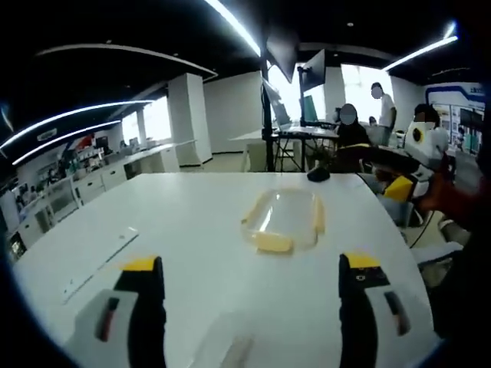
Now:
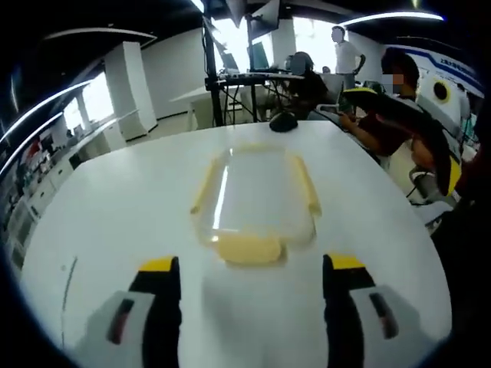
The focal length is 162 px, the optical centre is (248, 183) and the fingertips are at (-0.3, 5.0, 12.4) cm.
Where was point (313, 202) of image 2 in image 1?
[319, 225]
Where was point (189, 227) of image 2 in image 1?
[239, 230]
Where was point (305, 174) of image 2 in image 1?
[321, 210]
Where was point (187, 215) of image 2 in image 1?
[239, 223]
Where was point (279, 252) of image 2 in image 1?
[289, 247]
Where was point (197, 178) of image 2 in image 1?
[249, 204]
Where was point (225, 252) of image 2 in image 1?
[258, 242]
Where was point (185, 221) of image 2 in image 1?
[236, 227]
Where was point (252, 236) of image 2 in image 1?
[276, 236]
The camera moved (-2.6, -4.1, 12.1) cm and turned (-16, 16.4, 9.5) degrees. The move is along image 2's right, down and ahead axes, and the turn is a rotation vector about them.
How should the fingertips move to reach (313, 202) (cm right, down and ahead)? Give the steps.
In image 1: (319, 225)
Lens distortion: too large to triangulate
Estimated depth: about 18.5 cm
Right of the camera: about 7.9 cm
Down from the camera: about 2.3 cm
From the fingertips = (right, down, depth) - fingertips = (7.9, 2.3, 18.5) - (-0.3, 5.0, 12.4) = (8.2, -2.7, 6.1) cm
Between the fingers? no
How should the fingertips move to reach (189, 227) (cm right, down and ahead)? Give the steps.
In image 1: (239, 230)
Lens distortion: small
Corrected for the turn = (239, 230) rotated by (16, -16.4, -9.5) degrees = (196, 189)
Parallax in y = 189 - 227 = -38 px
Pixels from centre = 189 - 183 = 6 px
Depth = (focal length * move down - pixels from centre * move ahead) / parallax = (162 * (-4.1) - 6 * 12.1) / (-38) = (-664.2 - 72.6) / (-38) = -736.8 / (-38) = 19.4 cm
Right of the camera: about -7.6 cm
Down from the camera: about 5.7 cm
From the fingertips = (right, down, depth) - fingertips = (-7.6, 5.7, 19.4) - (-0.3, 5.0, 12.4) = (-7.3, 0.7, 7.0) cm
Between the fingers? no
